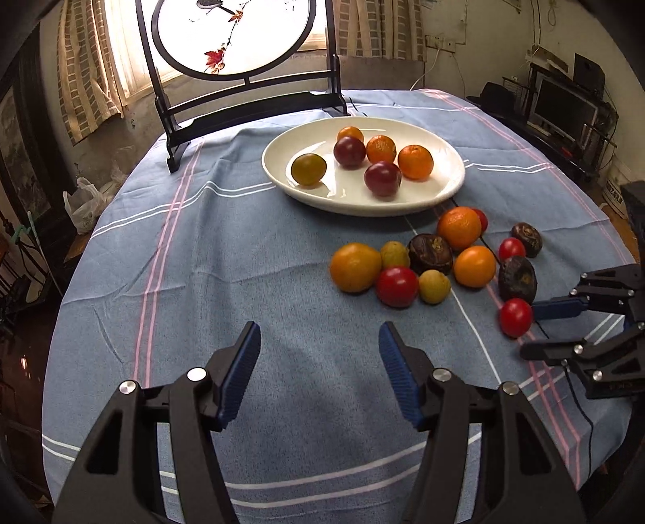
What is the depth value of the black stand at [250, 104]?
39.7 cm
how much behind the surface at [335, 364] is the surface at [159, 305]
3.8 cm
Where along the depth axis is the surface at [356, 296], counting from the camera?
18.7 cm
Tell me how far into the scene the surface at [286, 470] sits, measured from the camera.
10.9 cm
